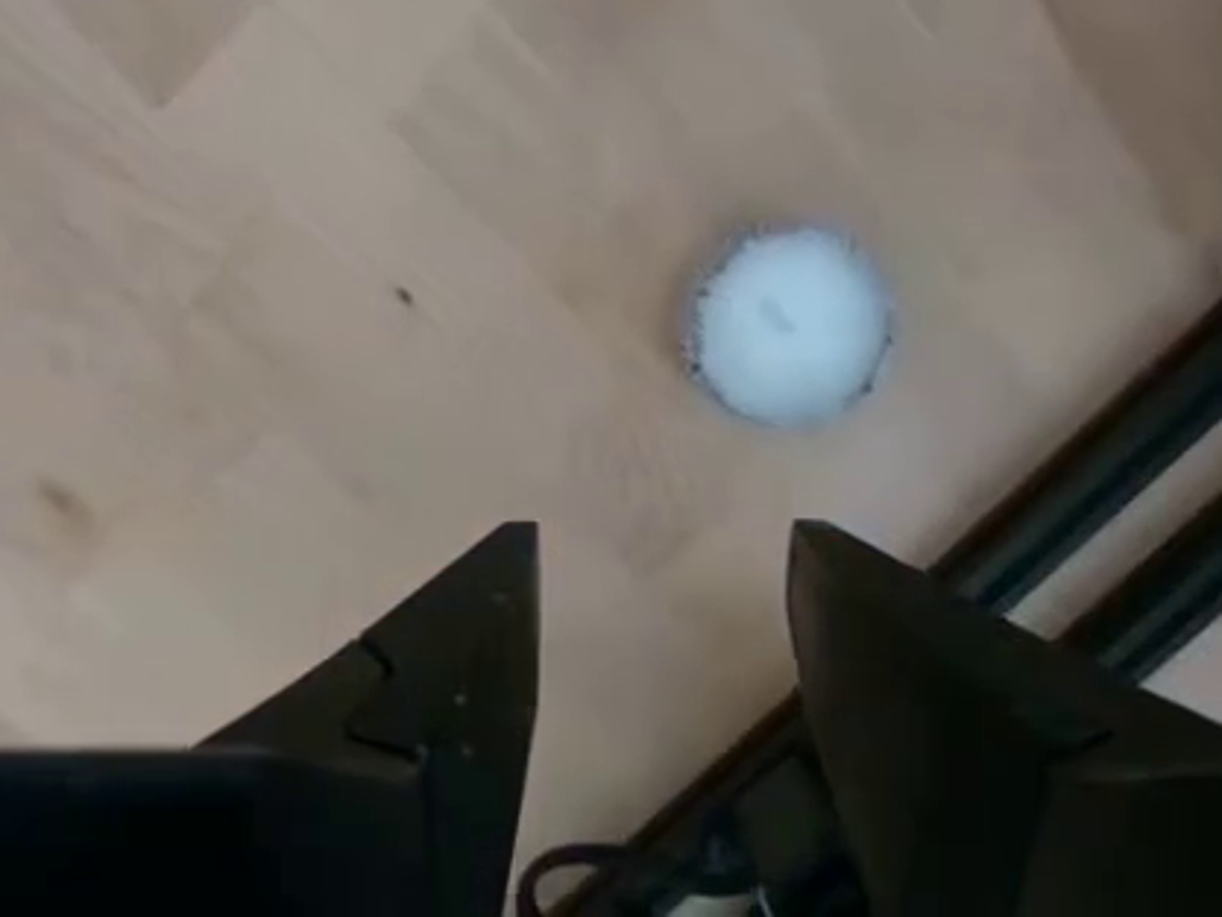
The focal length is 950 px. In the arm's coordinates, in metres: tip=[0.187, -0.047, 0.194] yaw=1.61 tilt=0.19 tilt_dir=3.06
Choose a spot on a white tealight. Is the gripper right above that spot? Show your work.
White tealight: pixel (786, 326)
Spot straight below the gripper: (588, 349)
Offset right in the picture ≈ 0.057 m
Offset up in the picture ≈ 0.011 m
Picture right, in the arm's axes = (cos(yaw), sin(yaw)) = (cos(1.61), sin(1.61)) = (-0.039, 0.999)
Picture up, in the arm's axes = (-sin(yaw), cos(yaw)) = (-0.999, -0.039)
Move = offset right * picture right + offset up * picture up = 0.057 * (-0.039, 0.999) + 0.011 * (-0.999, -0.039) = (-0.013, 0.057) m
Target = tip + move = (0.187, -0.047) + (-0.013, 0.057) = (0.174, 0.010) m
Distance to move = sqrt((-0.013)^2 + 0.057^2) = 0.058 m
Lined up (within 0.02 m)? 0.058 >= 0.02, so no
